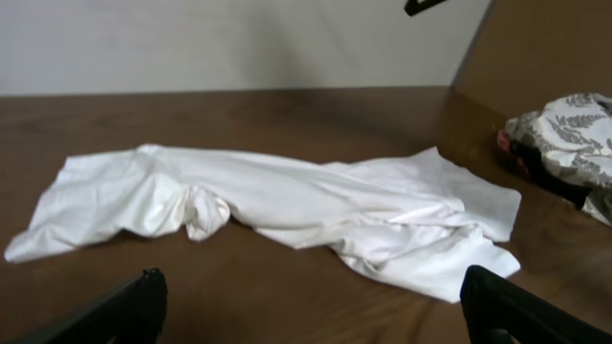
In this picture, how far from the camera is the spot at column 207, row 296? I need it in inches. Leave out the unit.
10.7
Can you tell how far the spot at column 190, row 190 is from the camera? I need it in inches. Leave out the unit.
13.1
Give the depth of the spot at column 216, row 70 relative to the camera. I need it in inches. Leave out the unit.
24.2
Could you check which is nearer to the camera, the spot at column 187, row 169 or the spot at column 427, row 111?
spot at column 187, row 169
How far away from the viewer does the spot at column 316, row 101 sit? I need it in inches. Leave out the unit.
27.4
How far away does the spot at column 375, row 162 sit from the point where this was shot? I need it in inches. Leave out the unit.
20.1
